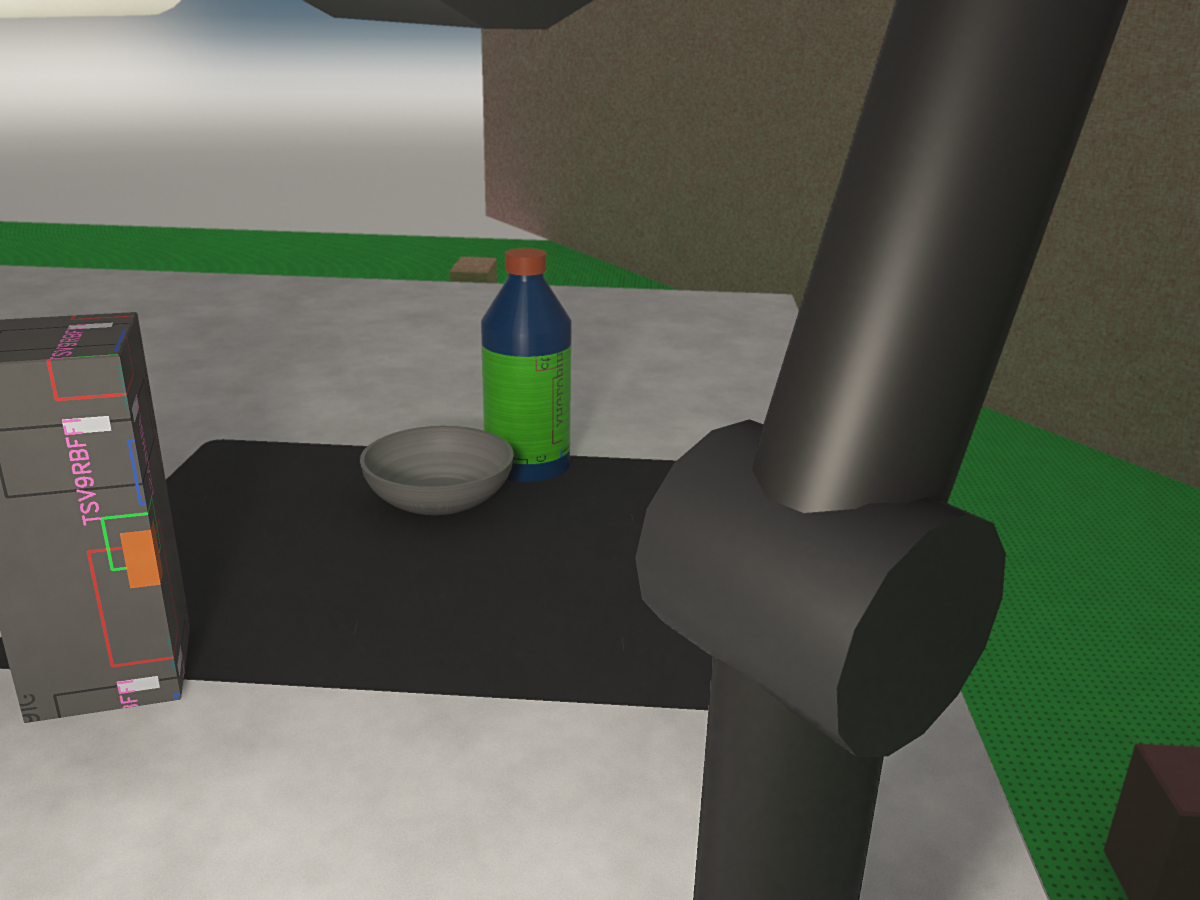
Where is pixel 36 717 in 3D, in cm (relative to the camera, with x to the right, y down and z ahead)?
(-28.7, 13.6, 52.0)

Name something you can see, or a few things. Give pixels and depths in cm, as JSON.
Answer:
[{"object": "bottle", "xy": [528, 369], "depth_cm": 75.3}]

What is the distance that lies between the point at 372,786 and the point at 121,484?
187 millimetres

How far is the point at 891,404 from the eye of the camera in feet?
0.810

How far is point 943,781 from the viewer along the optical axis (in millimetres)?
497

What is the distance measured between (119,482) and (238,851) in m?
0.179

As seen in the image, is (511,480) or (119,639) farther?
(511,480)

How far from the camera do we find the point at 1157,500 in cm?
257.6

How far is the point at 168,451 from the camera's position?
828 mm

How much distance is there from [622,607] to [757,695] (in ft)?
1.171

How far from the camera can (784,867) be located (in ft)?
0.967

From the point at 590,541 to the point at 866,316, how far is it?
1.558 ft

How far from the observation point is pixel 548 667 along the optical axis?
1.881 feet

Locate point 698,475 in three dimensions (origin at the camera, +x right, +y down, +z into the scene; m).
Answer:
(0.027, 0.007, 0.281)

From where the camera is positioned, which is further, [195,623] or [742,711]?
[195,623]

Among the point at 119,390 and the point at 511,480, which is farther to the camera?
the point at 511,480

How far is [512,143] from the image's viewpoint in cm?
524.6

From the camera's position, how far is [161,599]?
51.4cm
